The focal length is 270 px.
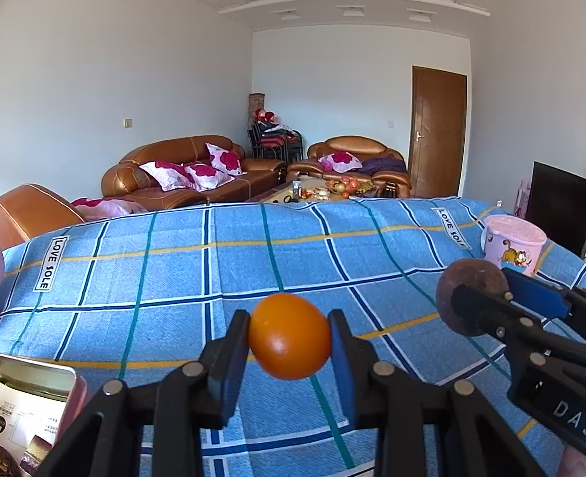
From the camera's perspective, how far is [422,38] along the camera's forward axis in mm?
2973

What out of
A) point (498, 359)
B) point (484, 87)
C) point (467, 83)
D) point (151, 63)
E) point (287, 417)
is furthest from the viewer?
point (467, 83)

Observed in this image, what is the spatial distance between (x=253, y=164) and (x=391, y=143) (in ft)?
6.833

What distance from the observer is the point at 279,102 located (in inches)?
158.48

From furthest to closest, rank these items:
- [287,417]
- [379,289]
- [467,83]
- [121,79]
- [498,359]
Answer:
[467,83]
[121,79]
[379,289]
[498,359]
[287,417]

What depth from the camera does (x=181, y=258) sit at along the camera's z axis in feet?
0.987

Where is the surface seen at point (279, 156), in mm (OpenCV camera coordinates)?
(-183, -1161, 3739)

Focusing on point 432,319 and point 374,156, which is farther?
point 374,156

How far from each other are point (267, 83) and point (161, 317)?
4.585 m

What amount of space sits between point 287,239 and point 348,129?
3981 millimetres

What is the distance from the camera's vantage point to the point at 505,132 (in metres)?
2.394

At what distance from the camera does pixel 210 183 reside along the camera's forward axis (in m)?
2.341

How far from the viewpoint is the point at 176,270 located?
28.8 cm

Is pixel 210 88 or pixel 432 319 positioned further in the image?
pixel 210 88

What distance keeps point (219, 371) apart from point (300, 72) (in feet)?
14.945

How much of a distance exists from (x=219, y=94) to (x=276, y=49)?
4.566 feet

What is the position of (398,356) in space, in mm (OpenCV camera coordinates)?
(90, 99, 202)

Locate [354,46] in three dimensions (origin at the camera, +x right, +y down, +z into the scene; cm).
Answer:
(95.0, -296.9, 335.8)

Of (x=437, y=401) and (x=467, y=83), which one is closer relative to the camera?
(x=437, y=401)

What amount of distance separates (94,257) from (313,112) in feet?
13.740

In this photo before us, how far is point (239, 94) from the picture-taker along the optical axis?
3.756m

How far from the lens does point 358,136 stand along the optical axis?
363.0cm

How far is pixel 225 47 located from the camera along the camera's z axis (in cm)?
319.2
